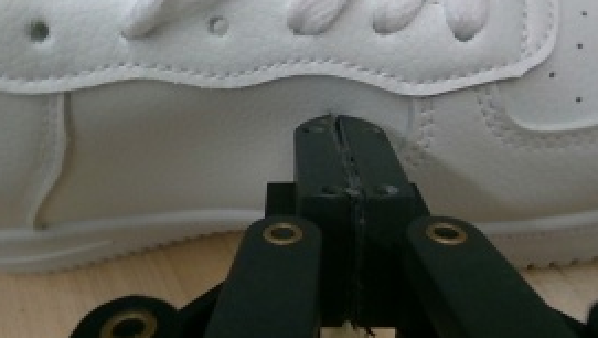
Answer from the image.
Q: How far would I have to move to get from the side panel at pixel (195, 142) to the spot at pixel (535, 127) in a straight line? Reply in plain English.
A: The estimated distance from the spot at pixel (535, 127) to the side panel at pixel (195, 142) is 7.6 cm.
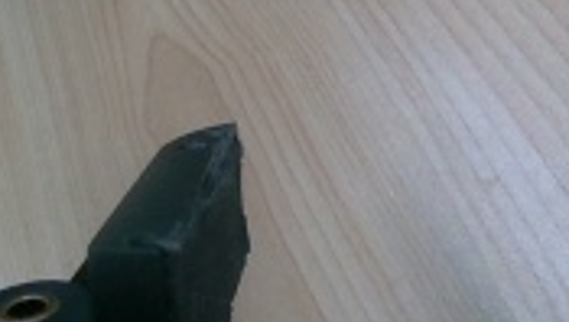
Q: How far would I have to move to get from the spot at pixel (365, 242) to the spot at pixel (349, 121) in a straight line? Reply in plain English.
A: The estimated distance from the spot at pixel (349, 121) to the spot at pixel (365, 242) is 3.5 cm.
